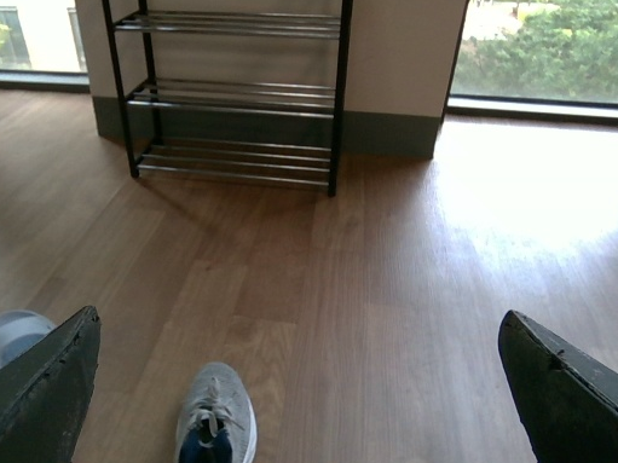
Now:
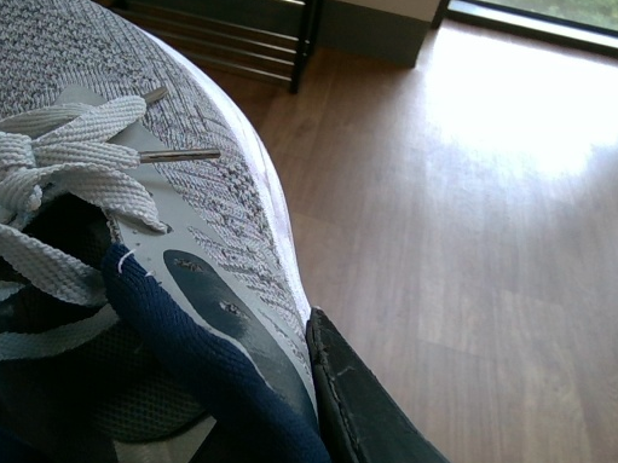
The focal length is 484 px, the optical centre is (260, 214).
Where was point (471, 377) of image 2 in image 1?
hidden
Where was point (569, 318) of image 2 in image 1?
out of view
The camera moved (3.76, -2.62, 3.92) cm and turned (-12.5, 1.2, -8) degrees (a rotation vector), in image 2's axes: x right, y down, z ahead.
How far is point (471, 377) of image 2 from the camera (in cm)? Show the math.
Same point in image 1: hidden, so can't triangulate
Estimated depth: about 63.7 cm
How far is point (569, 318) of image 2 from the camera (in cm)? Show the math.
Same point in image 1: out of view, so can't triangulate
Estimated depth: about 72.3 cm
